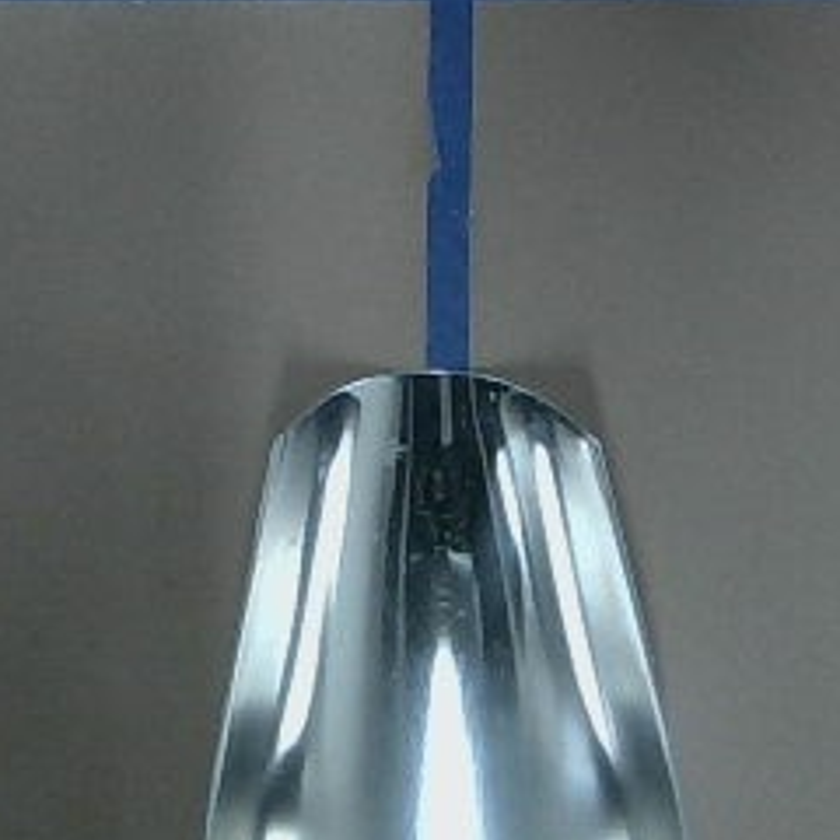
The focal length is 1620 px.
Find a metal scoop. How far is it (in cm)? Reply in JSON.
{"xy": [442, 817], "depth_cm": 33.9}
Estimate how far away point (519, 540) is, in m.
0.348
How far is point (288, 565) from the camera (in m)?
0.352
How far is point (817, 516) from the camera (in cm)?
36.1
